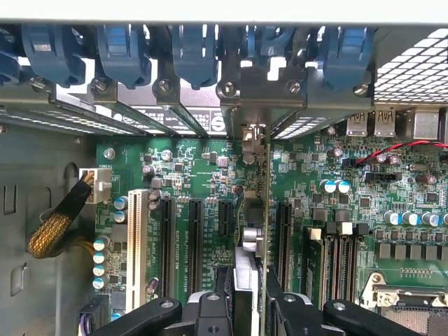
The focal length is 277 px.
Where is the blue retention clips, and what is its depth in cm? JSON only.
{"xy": [192, 52], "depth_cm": 7.2}
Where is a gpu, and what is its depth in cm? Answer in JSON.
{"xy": [250, 237], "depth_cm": 13.5}
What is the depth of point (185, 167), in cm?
19.9
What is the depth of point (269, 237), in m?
0.196
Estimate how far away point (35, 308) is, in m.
0.155
